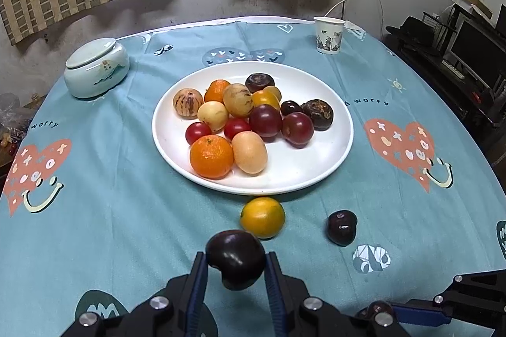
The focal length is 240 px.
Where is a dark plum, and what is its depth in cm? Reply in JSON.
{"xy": [235, 257], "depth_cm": 11.1}
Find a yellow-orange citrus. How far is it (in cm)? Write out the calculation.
Position in the image: (262, 217)
Endpoints: (245, 205), (282, 228)
Apparent size = √((282 − 245)² + (228 − 205)²) = 44 px
True size ≈ 4.0 cm
Depth = focal length × true size ÷ apparent size = 240 × 4.0 ÷ 44 = 21.8 cm
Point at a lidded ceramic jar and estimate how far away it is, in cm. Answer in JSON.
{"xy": [96, 66], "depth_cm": 32.0}
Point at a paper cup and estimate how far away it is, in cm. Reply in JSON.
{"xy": [328, 35], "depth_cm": 40.1}
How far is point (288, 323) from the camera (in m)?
0.073
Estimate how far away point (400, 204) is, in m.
0.247
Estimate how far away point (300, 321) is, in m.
0.073
